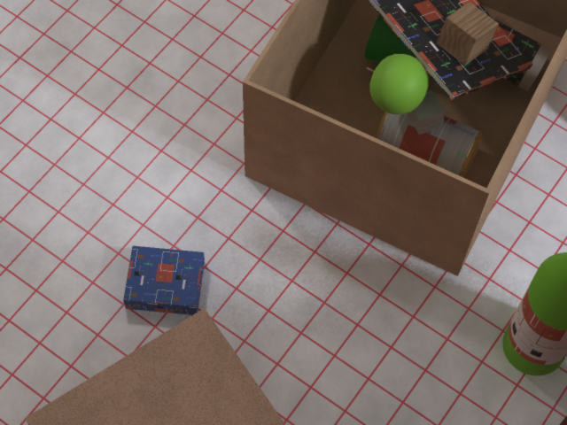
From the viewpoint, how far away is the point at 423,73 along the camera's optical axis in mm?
1373

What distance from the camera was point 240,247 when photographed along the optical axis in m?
1.45

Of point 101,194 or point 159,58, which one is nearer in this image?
point 101,194

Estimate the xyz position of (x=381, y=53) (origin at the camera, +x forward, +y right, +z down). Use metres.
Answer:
(1.516, 0.128, -0.208)

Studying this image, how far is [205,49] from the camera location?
62.21 inches

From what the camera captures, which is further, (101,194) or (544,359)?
(101,194)

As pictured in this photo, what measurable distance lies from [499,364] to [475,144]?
0.27 m

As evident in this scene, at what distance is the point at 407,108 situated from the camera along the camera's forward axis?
1.38 metres

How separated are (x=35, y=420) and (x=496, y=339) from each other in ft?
1.80

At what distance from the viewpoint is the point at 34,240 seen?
4.742ft

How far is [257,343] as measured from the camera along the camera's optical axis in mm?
1389

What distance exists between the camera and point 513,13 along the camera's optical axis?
1602 millimetres

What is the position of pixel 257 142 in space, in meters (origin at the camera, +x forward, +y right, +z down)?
(1.399, -0.032, -0.084)

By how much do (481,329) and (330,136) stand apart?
31.1cm

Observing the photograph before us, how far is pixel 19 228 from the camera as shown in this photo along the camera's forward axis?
57.17 inches

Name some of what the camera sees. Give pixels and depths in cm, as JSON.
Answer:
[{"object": "cube", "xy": [427, 114], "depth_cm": 141.5}]

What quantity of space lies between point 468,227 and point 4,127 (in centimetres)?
62.3

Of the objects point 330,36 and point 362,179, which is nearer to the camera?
point 362,179
